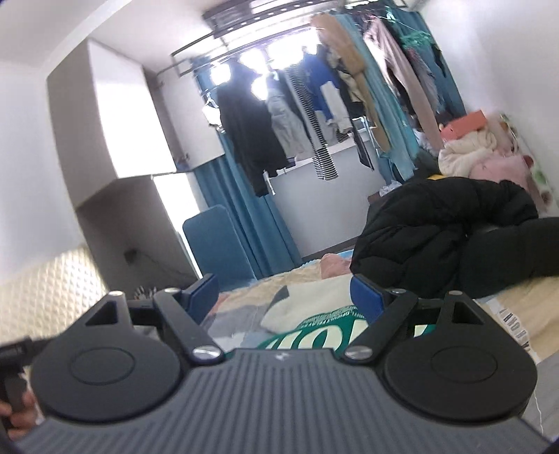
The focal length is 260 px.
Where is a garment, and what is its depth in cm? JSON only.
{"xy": [245, 115], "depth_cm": 133.9}
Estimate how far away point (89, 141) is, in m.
1.162
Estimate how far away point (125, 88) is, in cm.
148.7
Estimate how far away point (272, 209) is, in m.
2.437
